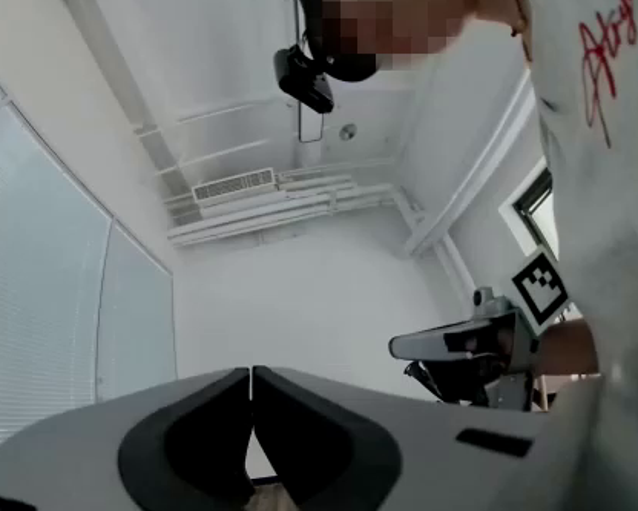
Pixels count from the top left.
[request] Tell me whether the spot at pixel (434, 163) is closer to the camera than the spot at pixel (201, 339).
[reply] No
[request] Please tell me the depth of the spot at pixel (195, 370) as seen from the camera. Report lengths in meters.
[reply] Approx. 1.94m
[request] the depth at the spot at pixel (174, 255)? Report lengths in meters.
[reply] Approx. 2.35m
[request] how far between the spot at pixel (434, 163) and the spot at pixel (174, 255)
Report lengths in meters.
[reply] Approx. 3.18m
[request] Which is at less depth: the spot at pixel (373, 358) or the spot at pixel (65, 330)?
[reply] The spot at pixel (65, 330)
